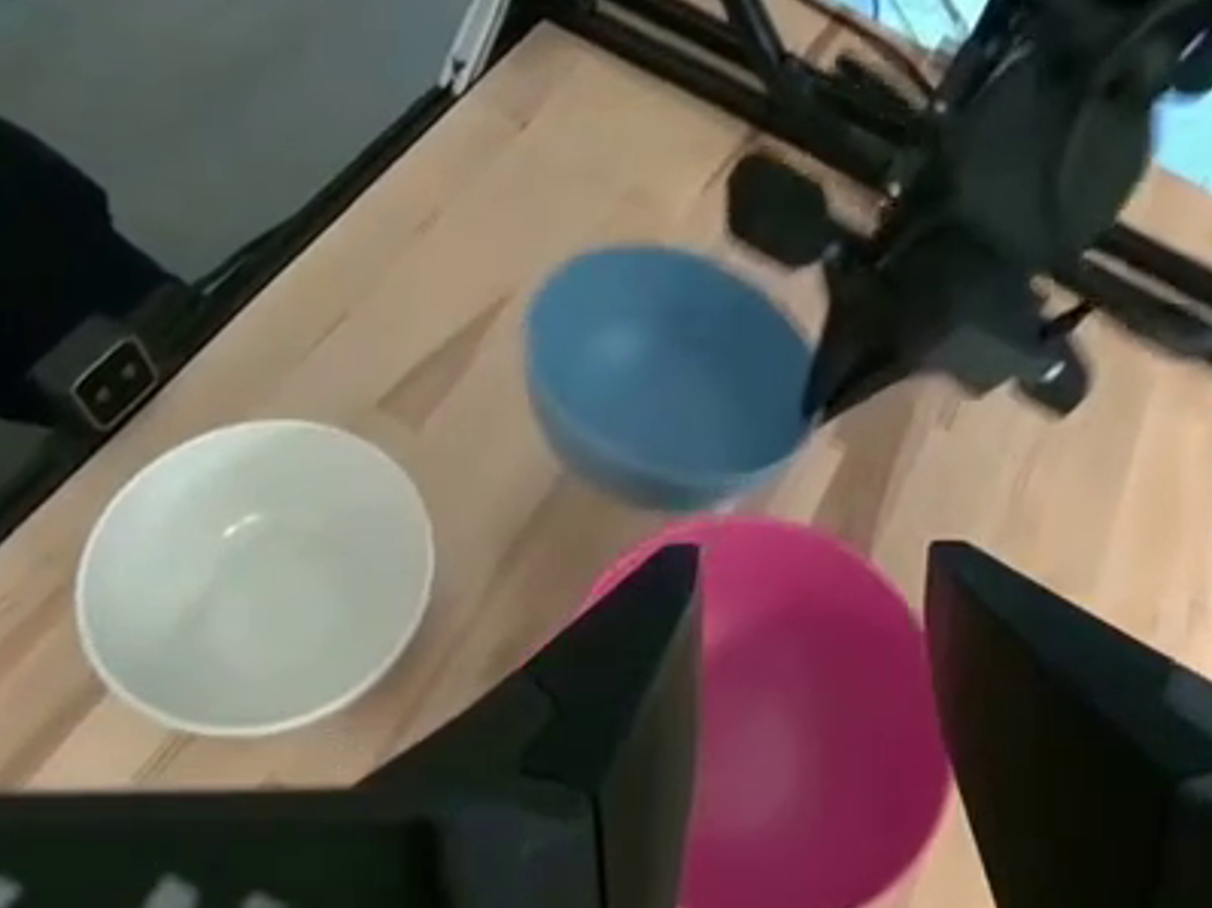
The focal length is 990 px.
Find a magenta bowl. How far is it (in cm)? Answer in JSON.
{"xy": [818, 766], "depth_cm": 37.1}
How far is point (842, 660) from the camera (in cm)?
38.4
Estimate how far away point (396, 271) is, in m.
0.630
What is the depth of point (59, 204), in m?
0.739
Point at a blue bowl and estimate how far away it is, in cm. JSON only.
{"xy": [663, 347], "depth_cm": 50.6}
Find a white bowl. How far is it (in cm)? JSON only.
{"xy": [250, 596], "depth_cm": 47.6}
